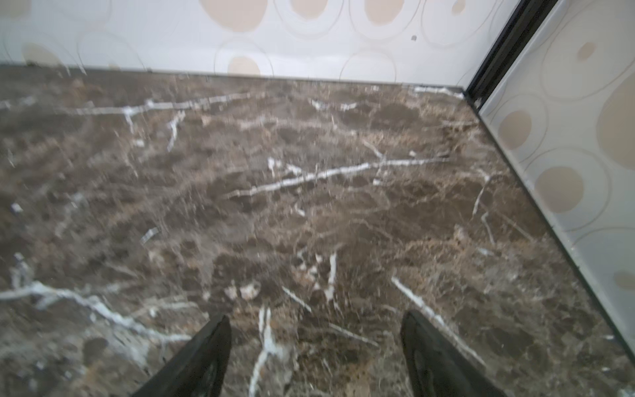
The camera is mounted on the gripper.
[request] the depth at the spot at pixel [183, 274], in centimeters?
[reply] 18.9 cm.
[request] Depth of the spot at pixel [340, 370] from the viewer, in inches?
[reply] 6.3 in.
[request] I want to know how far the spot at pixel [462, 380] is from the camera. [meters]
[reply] 0.060 m.
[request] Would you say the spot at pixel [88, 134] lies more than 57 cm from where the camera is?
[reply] No.
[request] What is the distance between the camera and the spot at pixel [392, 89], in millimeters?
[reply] 365 mm.
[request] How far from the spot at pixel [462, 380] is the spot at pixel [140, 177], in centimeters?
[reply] 30.2 cm.
